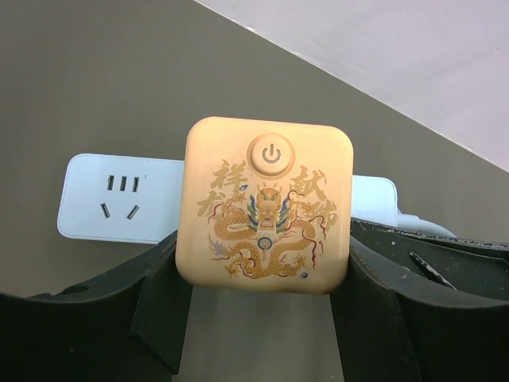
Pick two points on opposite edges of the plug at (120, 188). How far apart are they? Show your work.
True size ≈ 4.1 cm
Opposite edges: (116, 241), (123, 157)
Size in the image = √((123 - 116)² + (241 - 157)²) = 84 px
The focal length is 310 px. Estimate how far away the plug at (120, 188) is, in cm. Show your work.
Distance = focal length · true size / size in the image = 310 · 4.1 / 84 = 15.1 cm
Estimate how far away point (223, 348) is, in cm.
18.7
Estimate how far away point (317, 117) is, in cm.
28.9
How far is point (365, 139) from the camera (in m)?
0.307
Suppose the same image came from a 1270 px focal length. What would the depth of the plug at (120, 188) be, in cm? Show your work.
Distance = focal length · true size / size in the image = 1270 · 4.1 / 84 = 62.0 cm
